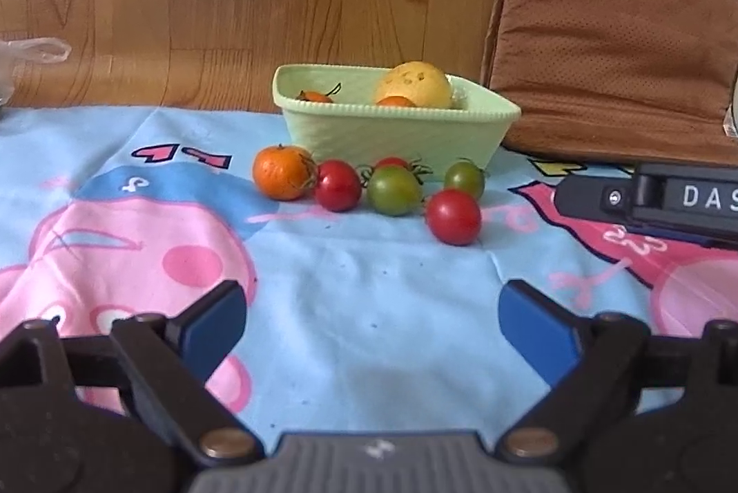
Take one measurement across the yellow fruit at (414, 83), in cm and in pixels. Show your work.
Actual size ≈ 6.0 cm
Edges: (380, 80), (450, 87)
Size in the image = sqrt((450 - 380)^2 + (87 - 80)^2) = 70 px
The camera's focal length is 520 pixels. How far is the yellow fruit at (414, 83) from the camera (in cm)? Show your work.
Depth = focal length * actual size / size in the image = 520 * 6.0 / 70 = 44.6 cm
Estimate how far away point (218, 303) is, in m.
0.115
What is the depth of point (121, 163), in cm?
32.8
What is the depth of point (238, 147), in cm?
38.4
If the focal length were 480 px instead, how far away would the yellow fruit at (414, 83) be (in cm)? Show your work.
Depth = focal length * actual size / size in the image = 480 * 6.0 / 70 = 41.1 cm
